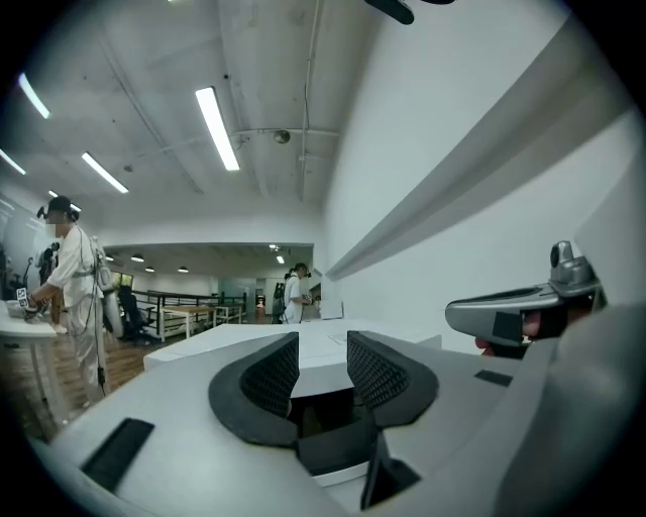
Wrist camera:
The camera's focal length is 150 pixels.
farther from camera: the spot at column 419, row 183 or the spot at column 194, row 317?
spot at column 194, row 317
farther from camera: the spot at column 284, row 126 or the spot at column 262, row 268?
spot at column 262, row 268
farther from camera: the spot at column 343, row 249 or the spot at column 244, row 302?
spot at column 244, row 302
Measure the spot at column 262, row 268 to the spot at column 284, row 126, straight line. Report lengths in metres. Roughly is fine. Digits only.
3.6
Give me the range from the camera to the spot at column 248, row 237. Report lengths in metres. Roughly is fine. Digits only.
2.8
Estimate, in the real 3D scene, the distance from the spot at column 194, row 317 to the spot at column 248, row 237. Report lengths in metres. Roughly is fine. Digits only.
3.0
